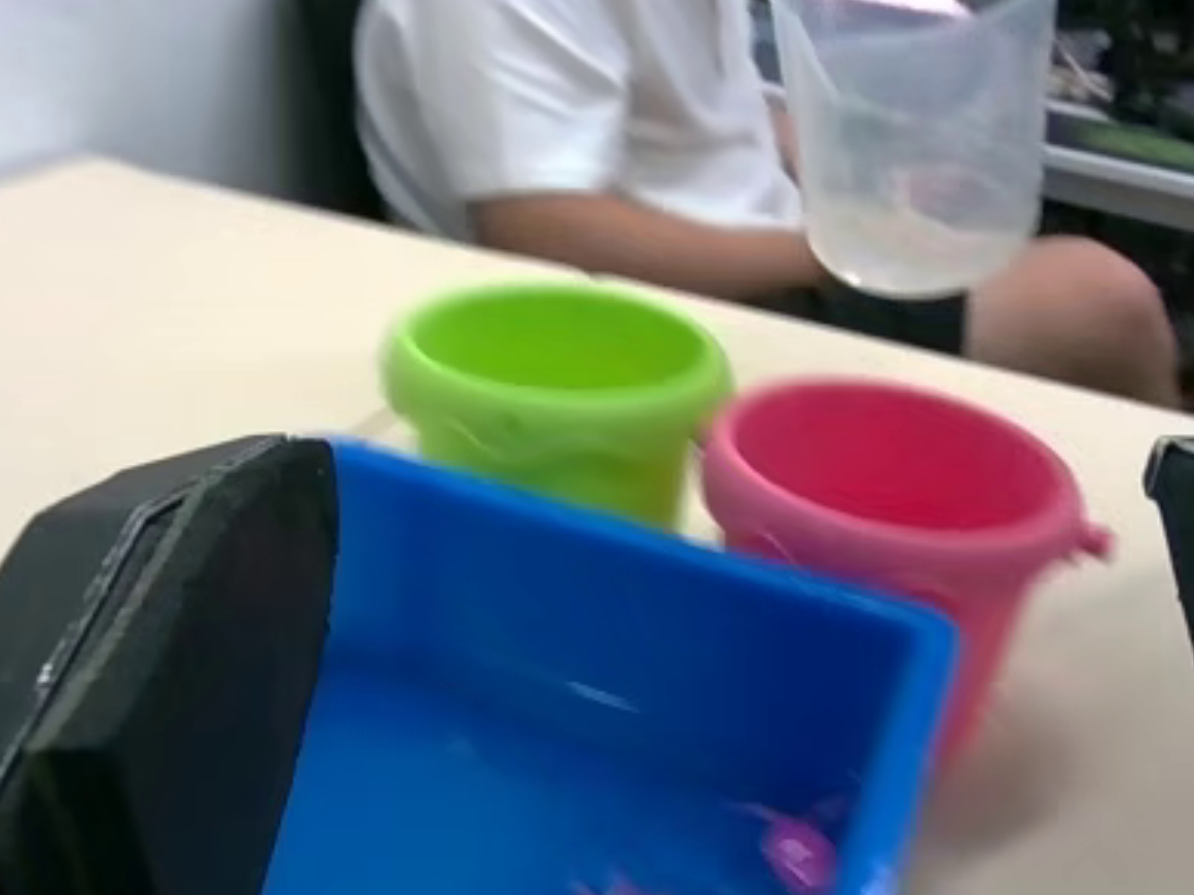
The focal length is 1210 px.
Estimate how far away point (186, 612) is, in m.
0.066
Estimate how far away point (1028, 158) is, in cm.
37.2
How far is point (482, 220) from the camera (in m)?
0.885
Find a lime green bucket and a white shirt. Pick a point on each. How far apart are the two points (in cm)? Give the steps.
Lime green bucket: at (501, 402), depth ≈ 35.6 cm
White shirt: at (550, 41), depth ≈ 85.1 cm
Difference across the image ≈ 31.1 cm
Depth difference = 85.1 - 35.6 = 49.5 cm
Straight-line distance = sqrt(difference across the image^2 + depth difference^2) = sqrt(31.1^2 + 49.5^2) = 58.5 cm
